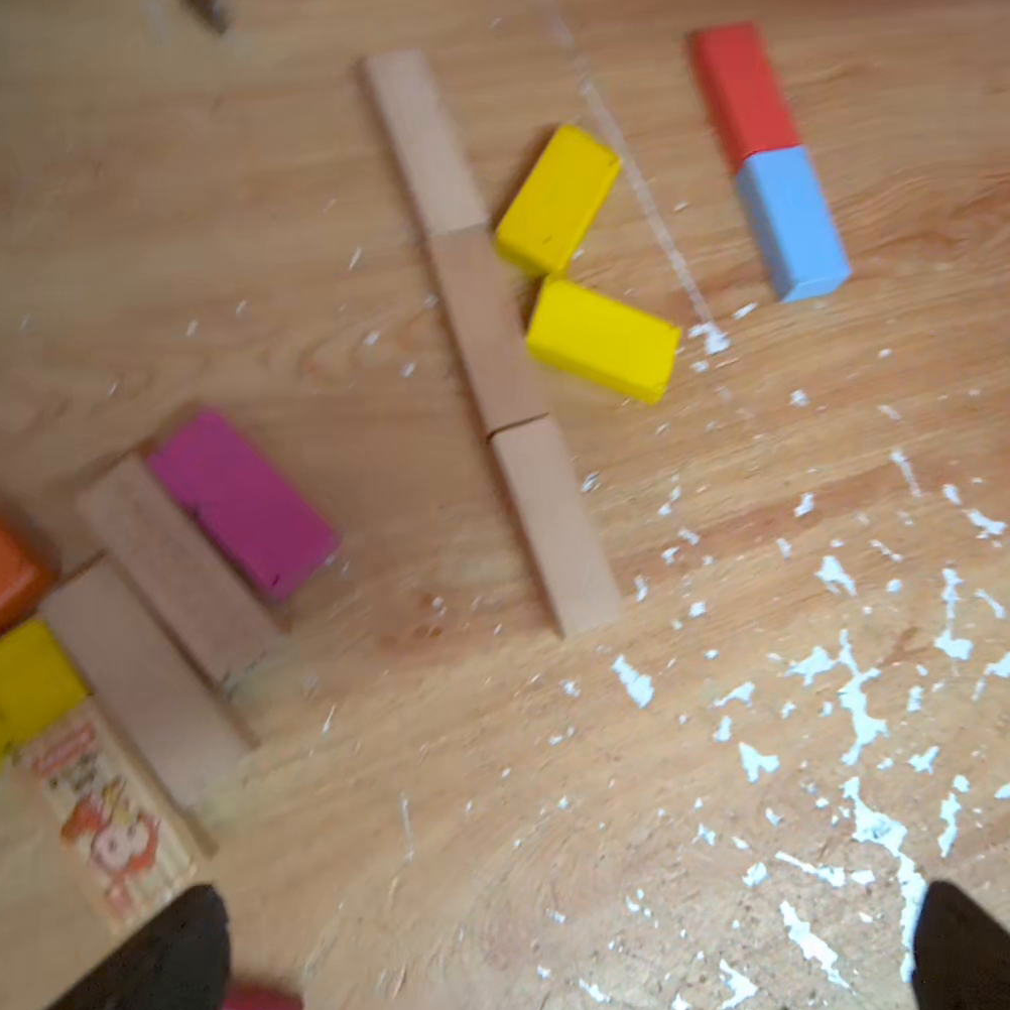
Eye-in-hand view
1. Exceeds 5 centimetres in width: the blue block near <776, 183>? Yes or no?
No.
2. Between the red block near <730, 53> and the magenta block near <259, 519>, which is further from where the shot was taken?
The red block.
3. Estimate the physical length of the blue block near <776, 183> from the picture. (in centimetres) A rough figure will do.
Around 7 centimetres.
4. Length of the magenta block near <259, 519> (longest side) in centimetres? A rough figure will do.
Around 6 centimetres.
